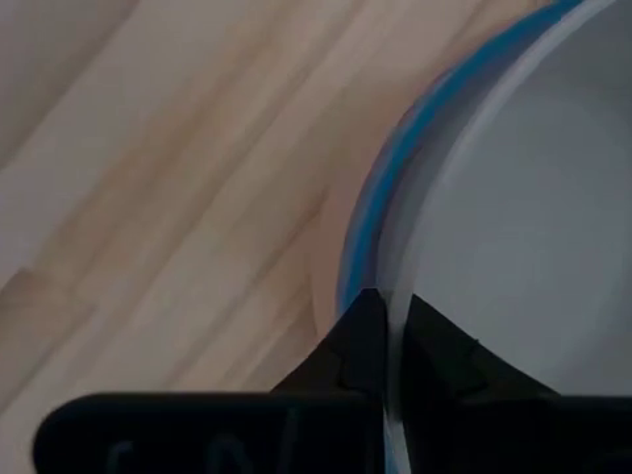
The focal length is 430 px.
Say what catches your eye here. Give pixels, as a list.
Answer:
- blue bowl (366,216)

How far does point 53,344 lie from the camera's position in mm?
169

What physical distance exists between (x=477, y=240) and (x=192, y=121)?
0.118 m

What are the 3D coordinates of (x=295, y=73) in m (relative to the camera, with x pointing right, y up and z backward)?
(-0.008, 0.068, -0.179)

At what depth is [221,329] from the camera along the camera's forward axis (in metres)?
0.189

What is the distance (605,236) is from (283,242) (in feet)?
0.424

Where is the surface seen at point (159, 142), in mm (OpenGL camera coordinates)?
(-60, 37, -171)

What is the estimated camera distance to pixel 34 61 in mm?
156

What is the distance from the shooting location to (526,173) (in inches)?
5.31

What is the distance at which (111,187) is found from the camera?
16.9 cm

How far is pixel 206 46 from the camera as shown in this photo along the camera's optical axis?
170 millimetres

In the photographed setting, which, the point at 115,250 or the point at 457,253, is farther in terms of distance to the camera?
the point at 115,250

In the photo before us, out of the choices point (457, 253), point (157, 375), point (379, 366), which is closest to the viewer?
point (379, 366)

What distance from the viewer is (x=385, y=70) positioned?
0.602 feet

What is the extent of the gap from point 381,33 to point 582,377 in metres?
0.160

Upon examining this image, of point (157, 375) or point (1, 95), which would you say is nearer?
point (1, 95)

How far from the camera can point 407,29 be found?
18.2 centimetres

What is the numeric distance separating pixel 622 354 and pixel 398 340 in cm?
12.3
